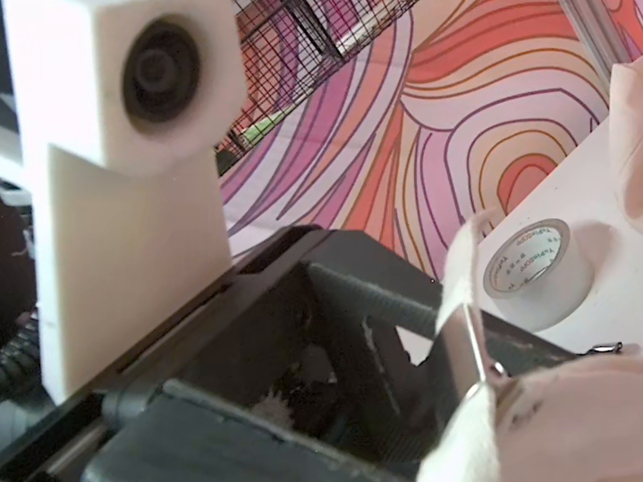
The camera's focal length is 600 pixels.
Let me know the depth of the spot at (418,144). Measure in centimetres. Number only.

74.8

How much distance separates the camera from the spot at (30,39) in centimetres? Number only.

12.4

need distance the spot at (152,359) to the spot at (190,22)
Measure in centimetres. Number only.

6.9

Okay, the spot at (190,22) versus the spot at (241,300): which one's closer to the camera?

spot at (190,22)

